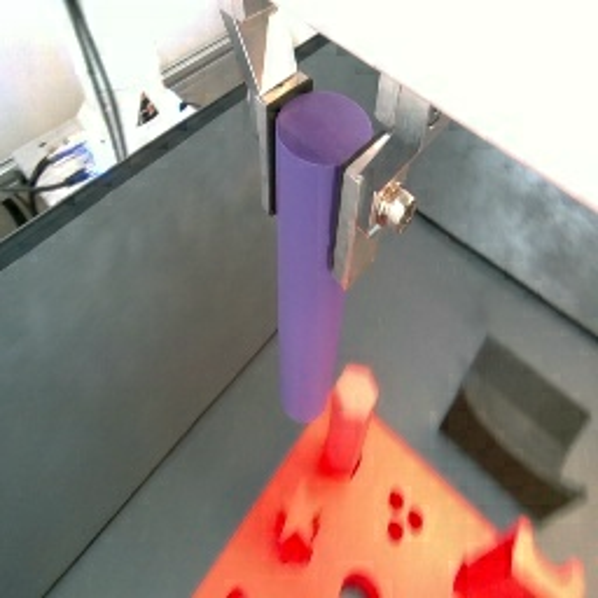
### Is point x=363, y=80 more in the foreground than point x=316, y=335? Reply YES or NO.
NO

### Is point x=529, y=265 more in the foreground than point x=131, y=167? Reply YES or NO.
NO

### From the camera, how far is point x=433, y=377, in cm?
45.7 cm

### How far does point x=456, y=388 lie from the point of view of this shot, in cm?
44.9 cm

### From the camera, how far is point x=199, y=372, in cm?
42.7 cm

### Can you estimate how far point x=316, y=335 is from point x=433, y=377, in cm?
32.5 cm

